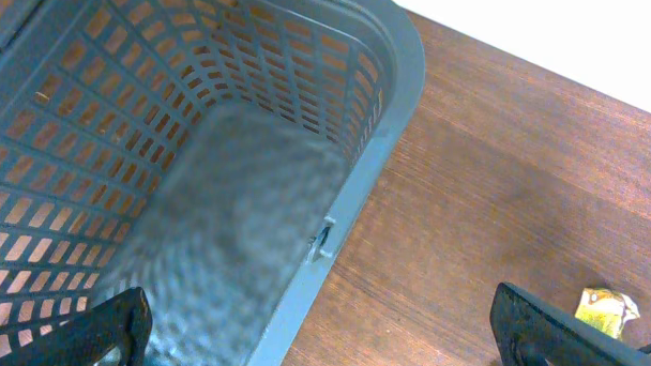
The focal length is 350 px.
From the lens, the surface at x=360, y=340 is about 443 mm away.
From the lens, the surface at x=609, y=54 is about 451 mm away.
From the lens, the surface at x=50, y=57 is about 258 mm away.
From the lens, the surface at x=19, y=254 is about 335 mm away.
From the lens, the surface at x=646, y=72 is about 447 mm away.
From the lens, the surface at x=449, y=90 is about 522 mm away.
